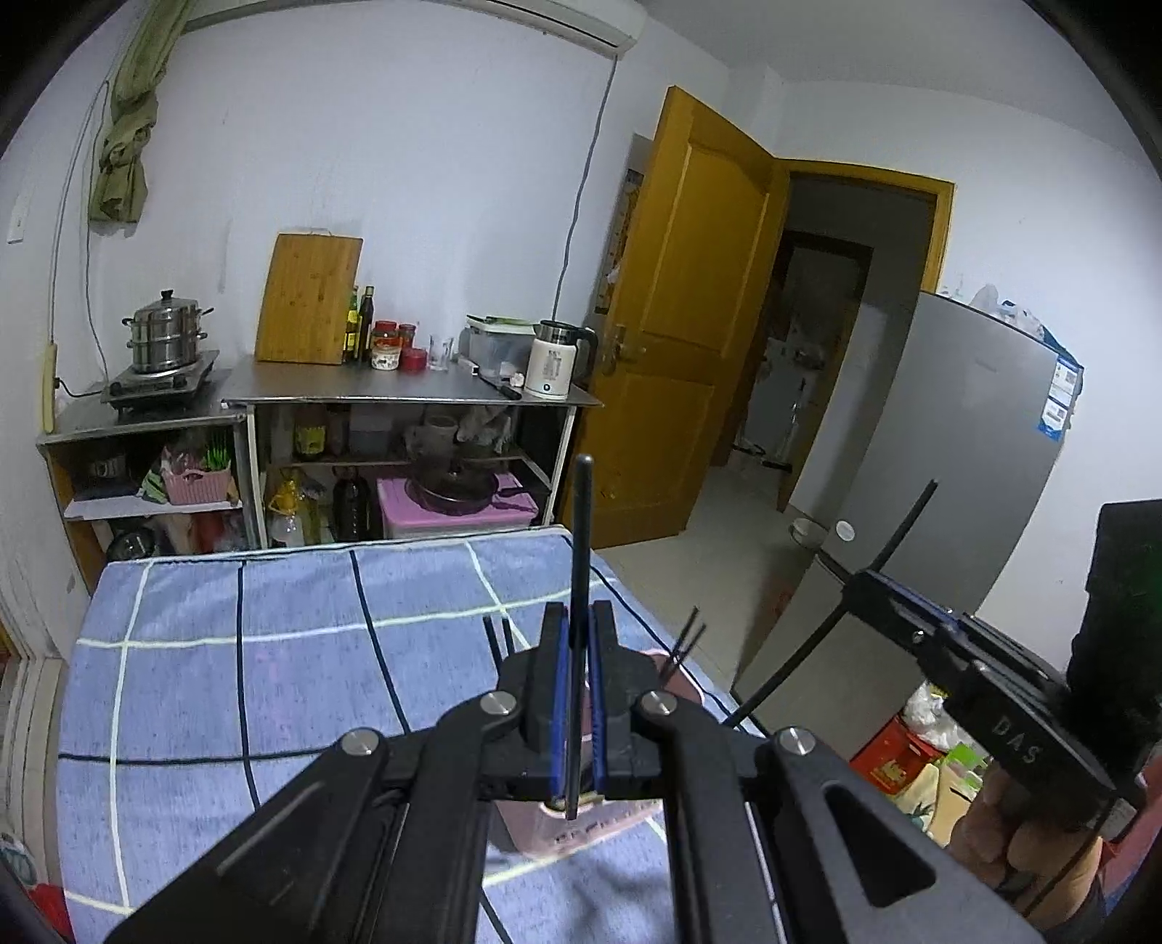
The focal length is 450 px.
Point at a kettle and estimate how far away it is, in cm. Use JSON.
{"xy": [554, 346], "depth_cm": 129.6}
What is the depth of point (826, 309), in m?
2.816
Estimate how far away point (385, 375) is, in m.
1.280
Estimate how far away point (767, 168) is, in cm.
138.8
